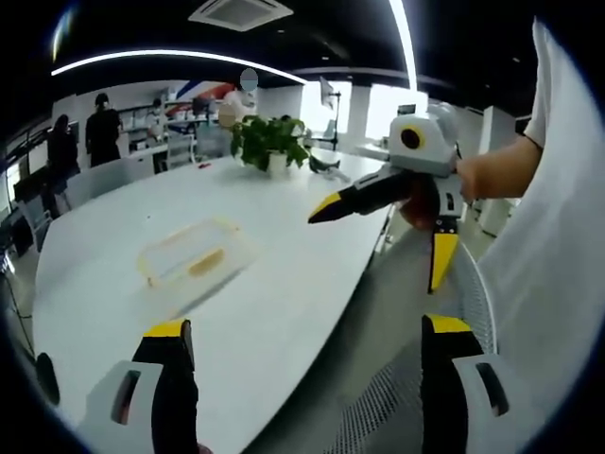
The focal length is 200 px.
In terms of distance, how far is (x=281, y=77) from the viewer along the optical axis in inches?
192.01

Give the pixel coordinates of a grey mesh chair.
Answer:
(406,378)

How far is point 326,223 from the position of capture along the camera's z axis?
0.544 metres

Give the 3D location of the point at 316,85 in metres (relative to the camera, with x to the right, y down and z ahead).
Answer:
(0.258, -4.215, 4.865)

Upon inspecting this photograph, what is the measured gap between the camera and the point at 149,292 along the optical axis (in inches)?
10.15

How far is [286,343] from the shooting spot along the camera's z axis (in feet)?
0.766

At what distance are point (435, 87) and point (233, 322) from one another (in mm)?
5924

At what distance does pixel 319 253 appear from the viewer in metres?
0.419

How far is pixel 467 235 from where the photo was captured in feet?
7.303

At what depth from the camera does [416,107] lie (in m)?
2.175

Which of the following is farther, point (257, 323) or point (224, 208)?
point (224, 208)

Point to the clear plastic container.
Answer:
[190, 258]

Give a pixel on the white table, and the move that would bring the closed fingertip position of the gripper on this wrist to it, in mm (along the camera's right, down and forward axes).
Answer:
[284, 283], offset (-38, 44, 210)

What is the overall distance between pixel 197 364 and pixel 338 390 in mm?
175

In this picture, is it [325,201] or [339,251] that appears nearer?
[325,201]

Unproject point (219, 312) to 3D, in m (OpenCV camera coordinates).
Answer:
(-0.131, 0.126, 0.261)

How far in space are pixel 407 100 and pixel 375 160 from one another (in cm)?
409.8

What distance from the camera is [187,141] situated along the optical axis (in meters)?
2.454

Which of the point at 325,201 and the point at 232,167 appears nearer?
the point at 325,201

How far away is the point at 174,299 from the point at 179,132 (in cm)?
530.7

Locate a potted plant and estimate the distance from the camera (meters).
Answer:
[264,142], 0.764 meters
